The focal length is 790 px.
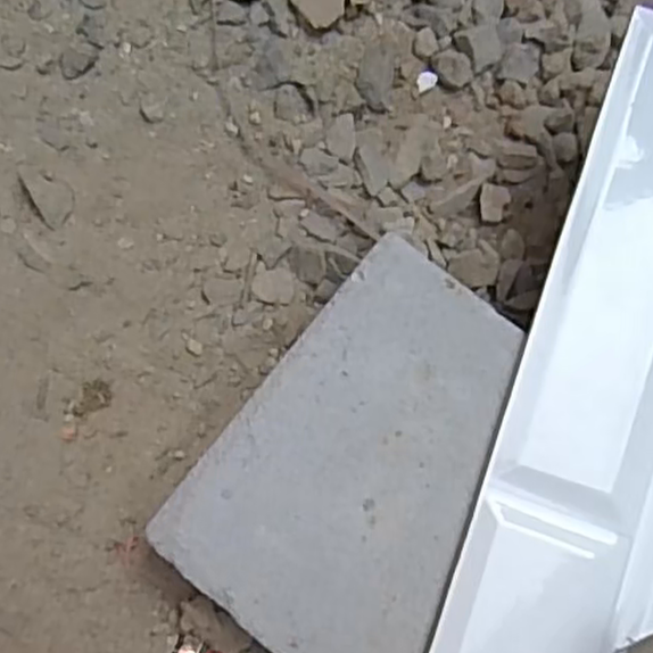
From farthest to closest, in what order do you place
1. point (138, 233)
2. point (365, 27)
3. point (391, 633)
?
point (365, 27)
point (138, 233)
point (391, 633)

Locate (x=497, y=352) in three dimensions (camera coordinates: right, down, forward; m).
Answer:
(0.083, 0.012, 0.404)

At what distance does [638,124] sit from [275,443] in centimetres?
24.2

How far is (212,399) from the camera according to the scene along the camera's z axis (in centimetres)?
46.3

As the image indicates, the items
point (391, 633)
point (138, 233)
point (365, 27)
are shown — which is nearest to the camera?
point (391, 633)

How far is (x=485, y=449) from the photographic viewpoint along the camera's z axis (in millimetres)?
396

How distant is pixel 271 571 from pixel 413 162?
0.257 metres

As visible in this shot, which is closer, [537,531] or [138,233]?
[537,531]

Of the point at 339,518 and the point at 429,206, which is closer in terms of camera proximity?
the point at 339,518

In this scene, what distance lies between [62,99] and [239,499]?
10.26 inches

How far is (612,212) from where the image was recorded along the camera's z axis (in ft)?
1.338

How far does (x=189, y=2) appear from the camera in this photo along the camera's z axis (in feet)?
1.574

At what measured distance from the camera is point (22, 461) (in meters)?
0.435

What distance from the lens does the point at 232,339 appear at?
460 millimetres

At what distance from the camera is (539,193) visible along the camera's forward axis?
0.512m

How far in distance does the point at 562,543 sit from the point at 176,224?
0.269m

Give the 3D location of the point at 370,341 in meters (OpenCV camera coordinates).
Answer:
(0.021, 0.007, 0.399)

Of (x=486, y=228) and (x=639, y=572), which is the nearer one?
(x=639, y=572)

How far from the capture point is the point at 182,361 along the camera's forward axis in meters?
0.454

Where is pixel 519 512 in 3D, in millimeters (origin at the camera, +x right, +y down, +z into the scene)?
(90, 88, 392)

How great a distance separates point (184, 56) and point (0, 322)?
0.198m

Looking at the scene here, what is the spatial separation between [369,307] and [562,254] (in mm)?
98

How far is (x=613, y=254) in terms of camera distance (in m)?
0.407
